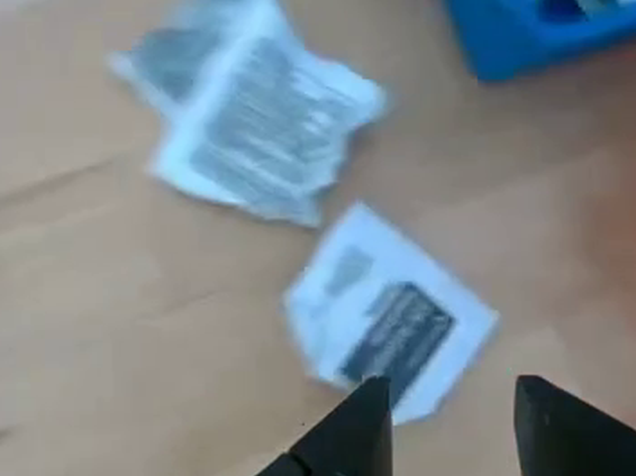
(1) Is the target, the white packet at (388, 321), left or right of where the fingers are?
Solution: left
(2) By how much should the gripper move forward to bring its tips level with the white packet at (388, 321) (meters)? Number only.
Solution: 0.061
